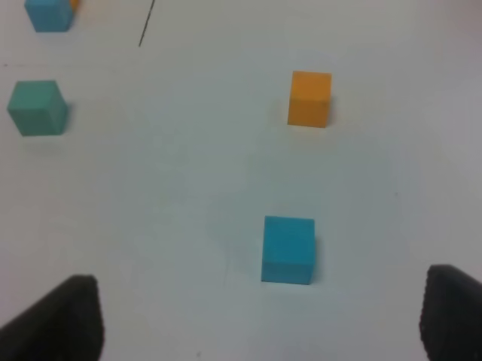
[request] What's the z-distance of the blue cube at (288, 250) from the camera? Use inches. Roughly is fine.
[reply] Roughly 14 inches from the viewpoint.
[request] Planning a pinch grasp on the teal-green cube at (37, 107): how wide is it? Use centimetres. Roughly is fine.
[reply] About 6 centimetres across.
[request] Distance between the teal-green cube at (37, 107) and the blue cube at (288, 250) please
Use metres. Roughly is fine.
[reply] It comes to 0.29 metres.
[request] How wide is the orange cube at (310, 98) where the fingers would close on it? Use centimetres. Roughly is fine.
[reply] Close to 4 centimetres.
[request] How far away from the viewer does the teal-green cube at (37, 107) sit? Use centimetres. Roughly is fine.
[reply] Its depth is about 46 centimetres.
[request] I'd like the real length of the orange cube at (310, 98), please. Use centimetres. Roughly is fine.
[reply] It's 6 centimetres long.
